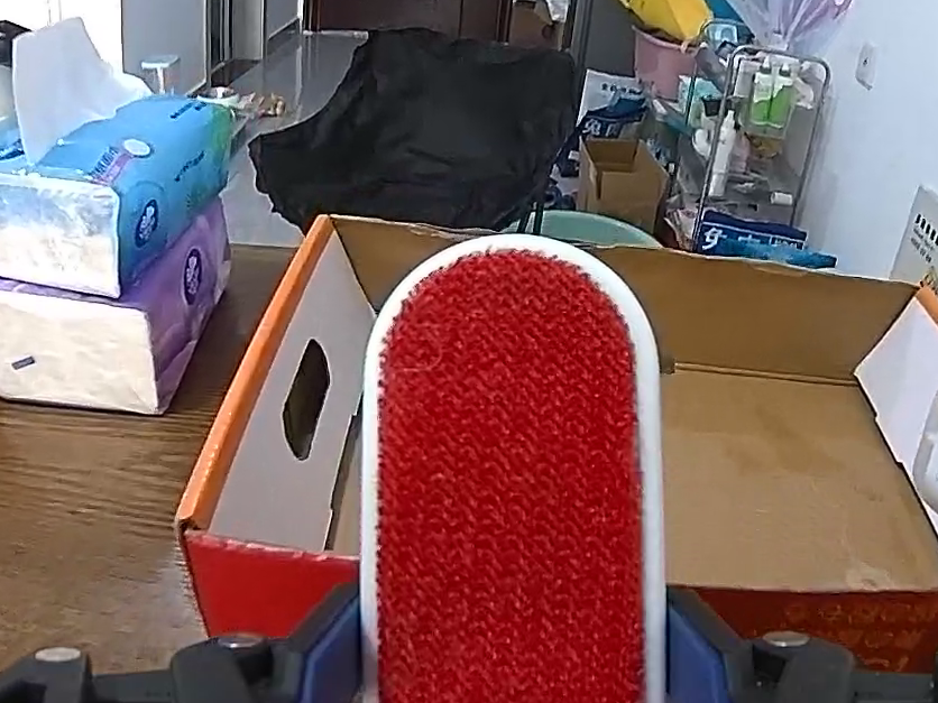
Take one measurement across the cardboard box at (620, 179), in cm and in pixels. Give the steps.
True size ≈ 23.0 cm
Edge pixels: (580, 168), (664, 192)
Size in pixels = √((664 - 580)² + (192 - 168)²) = 87 px
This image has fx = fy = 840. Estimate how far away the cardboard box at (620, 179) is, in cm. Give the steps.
Depth = focal length × true size / size in pixels = 840 × 23.0 / 87 = 222.1 cm
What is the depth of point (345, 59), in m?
3.75
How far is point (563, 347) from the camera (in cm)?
14.1
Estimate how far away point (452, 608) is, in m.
0.13
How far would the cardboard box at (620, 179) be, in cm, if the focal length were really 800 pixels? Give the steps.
Depth = focal length × true size / size in pixels = 800 × 23.0 / 87 = 211.5 cm
